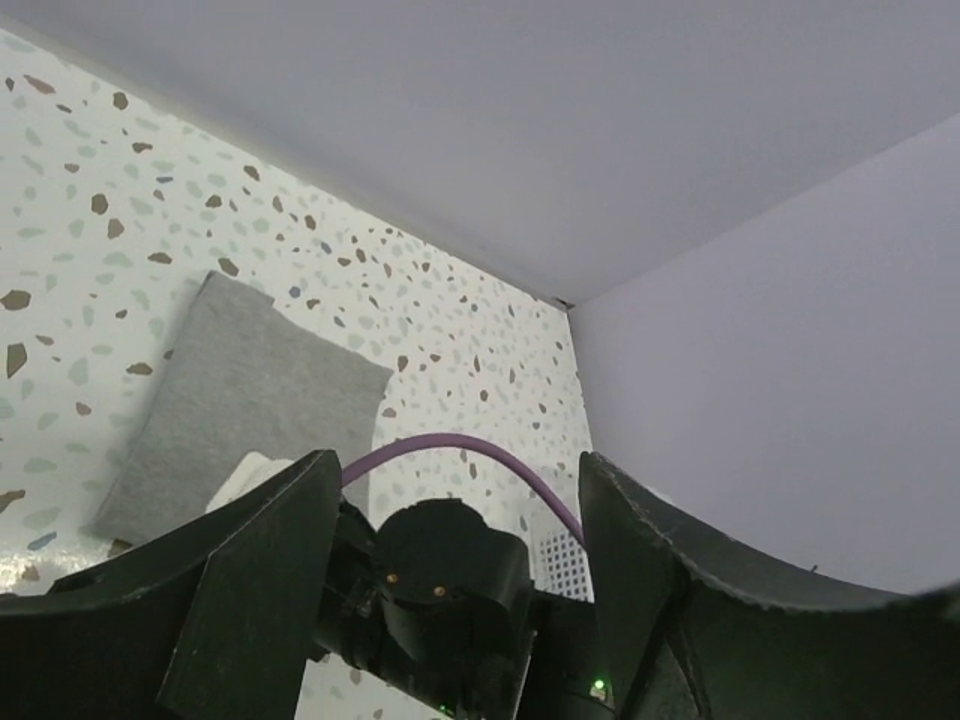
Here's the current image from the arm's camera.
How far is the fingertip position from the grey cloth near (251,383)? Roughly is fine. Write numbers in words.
forty-two centimetres

